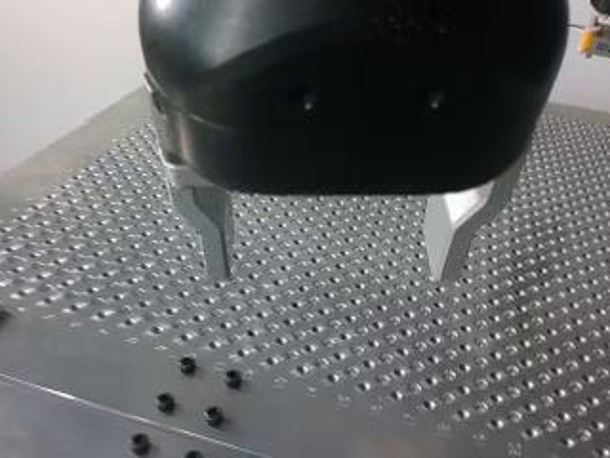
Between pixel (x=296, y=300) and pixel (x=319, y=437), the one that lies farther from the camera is pixel (x=296, y=300).
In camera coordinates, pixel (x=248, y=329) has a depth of 39cm.
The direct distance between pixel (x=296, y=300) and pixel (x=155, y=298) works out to 10cm.
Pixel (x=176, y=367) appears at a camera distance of 35cm.
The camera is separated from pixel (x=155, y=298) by 40cm.
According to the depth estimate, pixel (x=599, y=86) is 114cm from the camera.
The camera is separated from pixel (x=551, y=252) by 51cm.
